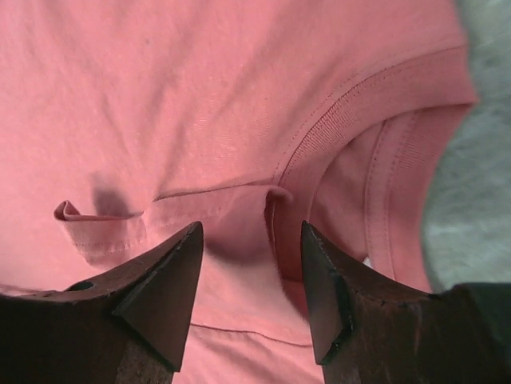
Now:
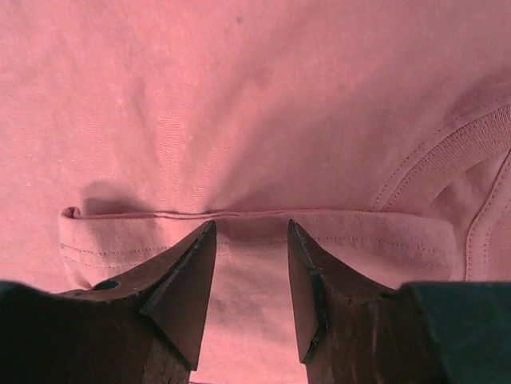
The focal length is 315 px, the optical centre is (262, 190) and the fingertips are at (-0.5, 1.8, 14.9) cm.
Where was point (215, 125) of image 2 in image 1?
[152, 122]
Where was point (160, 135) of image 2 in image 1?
[123, 132]
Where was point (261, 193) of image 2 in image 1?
[194, 173]
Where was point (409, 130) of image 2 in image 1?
[288, 114]
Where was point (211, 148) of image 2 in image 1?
[153, 140]
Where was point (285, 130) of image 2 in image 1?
[197, 122]
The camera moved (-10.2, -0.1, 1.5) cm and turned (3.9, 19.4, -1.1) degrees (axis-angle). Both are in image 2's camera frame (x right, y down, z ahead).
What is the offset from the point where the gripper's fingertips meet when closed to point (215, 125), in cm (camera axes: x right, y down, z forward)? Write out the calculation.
Match in image 1: (152, 122)
Lens distortion: small
Without the rotation = (152, 122) rotated by (-3.9, -19.4, 1.1) degrees = (15, 129)
Disparity in x = 15 - 215 = -200 px
Pixels from centre = 15 - 262 = -247 px
Depth = (focal length · move right - pixels from centre · move ahead) / disparity = (315 · (-10.2) - (-247) · 1.5) / (-200) = (-3213 - (-370.5)) / (-200) = -2842.5 / (-200) = 14.2 cm
Right of the camera = (x - centre x) · depth / focal length = (215 - 262) · 14.2 / 315 = -2.1 cm
Down from the camera = (y - centre y) · depth / focal length = (125 - 190) · 14.2 / 315 = -2.9 cm
From the fingertips = (right, down, depth) - fingertips = (-2.1, -2.9, 14.2) - (-0.5, 1.8, 14.9) = (-1.6, -4.7, -0.7) cm
Between the fingers? no
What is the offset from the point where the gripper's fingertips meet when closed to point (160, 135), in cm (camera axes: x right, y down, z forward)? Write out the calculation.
Match in image 1: (123, 132)
Lens distortion: small
Without the rotation = (123, 132) rotated by (-3.9, -19.4, 1.1) degrees = (-29, 138)
Disparity in x = -29 - 160 = -189 px
Pixels from centre = -29 - 262 = -291 px
Depth = (focal length · move right - pixels from centre · move ahead) / disparity = (315 · (-10.2) - (-291) · 1.5) / (-189) = (-3213 - (-436.5)) / (-189) = -2776.5 / (-189) = 14.7 cm
Right of the camera = (x - centre x) · depth / focal length = (160 - 262) · 14.7 / 315 = -4.8 cm
Down from the camera = (y - centre y) · depth / focal length = (135 - 190) · 14.7 / 315 = -2.6 cm
From the fingertips = (right, down, depth) - fingertips = (-4.8, -2.6, 14.7) - (-0.5, 1.8, 14.9) = (-4.3, -4.4, -0.2) cm
Between the fingers? no
